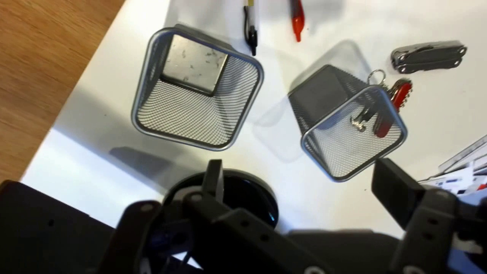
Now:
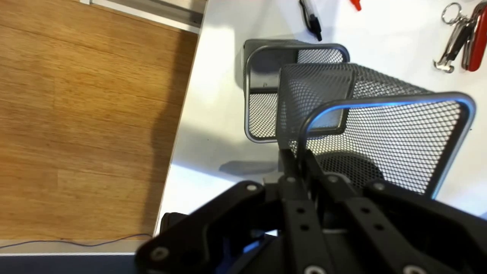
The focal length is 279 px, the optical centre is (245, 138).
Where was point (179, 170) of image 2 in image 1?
[61, 138]
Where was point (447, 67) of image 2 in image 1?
[360, 126]
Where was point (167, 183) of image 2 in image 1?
[41, 149]
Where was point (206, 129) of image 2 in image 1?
[106, 103]
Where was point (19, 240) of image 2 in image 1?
out of view
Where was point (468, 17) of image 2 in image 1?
[388, 88]
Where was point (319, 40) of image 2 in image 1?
[253, 54]
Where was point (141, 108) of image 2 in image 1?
[70, 63]
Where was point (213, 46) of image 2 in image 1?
[138, 16]
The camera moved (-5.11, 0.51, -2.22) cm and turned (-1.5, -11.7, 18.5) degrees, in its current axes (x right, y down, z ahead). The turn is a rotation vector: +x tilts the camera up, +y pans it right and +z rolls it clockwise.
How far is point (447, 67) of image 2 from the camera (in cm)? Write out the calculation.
Match in image 1: (360, 126)
Lens distortion: small
With the camera's turn undone = (360, 126) rotated by (1.5, 11.7, -18.5) degrees = (421, 67)
Parallax in x = 421 − 447 = -26 px
Pixels from centre = 421 − 245 = 176 px
Depth = (focal length × move right − pixels from centre × move ahead) / parallax = (279 × (-5.11) − 176 × (-2.22)) / (-26) = (-1425.69 − (-390.72)) / (-26) = -1034.97 / (-26) = 39.8 cm
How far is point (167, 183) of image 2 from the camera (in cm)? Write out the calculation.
Match in image 1: (41, 149)
Lens distortion: small
With the camera's turn undone = (41, 149) rotated by (1.5, 11.7, -18.5) degrees = (128, 189)
Parallax in x = 128 − 167 = -39 px
Pixels from centre = 128 − 245 = -117 px
Depth = (focal length × move right − pixels from centre × move ahead) / parallax = (279 × (-5.11) − (-117) × (-2.22)) / (-39) = (-1425.69 − 259.74) / (-39) = -1685.43 / (-39) = 43.2 cm
